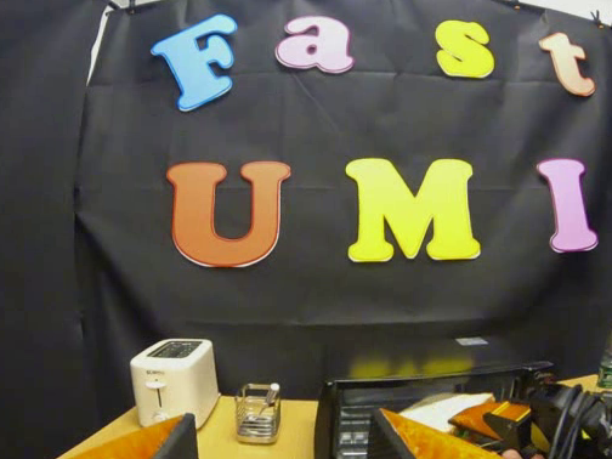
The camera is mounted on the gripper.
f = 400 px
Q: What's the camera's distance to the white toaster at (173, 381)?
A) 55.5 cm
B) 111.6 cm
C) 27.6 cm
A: A
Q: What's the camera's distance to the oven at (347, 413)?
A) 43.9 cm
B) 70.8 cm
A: A
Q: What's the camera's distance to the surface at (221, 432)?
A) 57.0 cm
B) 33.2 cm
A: A
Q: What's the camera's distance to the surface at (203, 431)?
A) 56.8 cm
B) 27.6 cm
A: A
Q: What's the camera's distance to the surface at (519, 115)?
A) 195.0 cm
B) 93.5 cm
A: B
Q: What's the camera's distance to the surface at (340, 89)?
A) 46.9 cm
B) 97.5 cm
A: B
